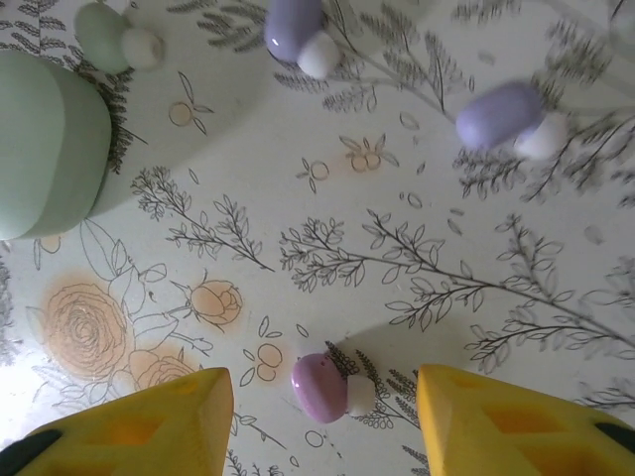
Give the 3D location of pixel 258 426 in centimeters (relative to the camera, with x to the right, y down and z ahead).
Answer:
(-2.2, 6.7, 13.6)

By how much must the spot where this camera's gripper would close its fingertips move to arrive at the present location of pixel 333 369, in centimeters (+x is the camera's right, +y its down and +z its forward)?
(0.3, 0.5, 2.7)

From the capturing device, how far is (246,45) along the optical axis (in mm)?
124

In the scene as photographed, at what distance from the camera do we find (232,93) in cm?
12.6

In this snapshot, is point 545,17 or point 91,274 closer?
point 545,17

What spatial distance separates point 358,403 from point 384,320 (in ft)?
0.087

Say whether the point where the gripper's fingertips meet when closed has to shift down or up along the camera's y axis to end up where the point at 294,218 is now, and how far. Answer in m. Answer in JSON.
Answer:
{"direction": "up", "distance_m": 0.042}

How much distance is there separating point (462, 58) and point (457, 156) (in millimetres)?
28

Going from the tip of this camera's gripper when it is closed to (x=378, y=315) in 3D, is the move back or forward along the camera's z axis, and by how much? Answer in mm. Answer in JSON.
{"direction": "forward", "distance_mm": 30}

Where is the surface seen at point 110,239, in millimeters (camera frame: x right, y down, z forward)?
(-77, 1, 141)

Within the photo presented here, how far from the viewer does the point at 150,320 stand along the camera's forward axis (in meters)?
0.141

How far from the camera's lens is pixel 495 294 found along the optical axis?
11.5 cm

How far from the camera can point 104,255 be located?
14.3cm

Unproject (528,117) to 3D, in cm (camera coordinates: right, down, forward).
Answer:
(5.2, -3.0, 9.7)

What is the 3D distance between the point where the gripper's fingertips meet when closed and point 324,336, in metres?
0.034

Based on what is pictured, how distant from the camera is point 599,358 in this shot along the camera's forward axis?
0.110 m

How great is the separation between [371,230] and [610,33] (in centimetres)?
8.3

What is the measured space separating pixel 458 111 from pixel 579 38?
0.118 feet

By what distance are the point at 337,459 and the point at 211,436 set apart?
6.8cm

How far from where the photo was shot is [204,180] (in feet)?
0.431

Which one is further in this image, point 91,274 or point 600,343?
point 91,274

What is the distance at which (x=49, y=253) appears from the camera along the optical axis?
0.486 ft

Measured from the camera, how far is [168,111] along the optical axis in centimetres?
13.2

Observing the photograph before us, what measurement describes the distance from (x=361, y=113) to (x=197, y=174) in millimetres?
58
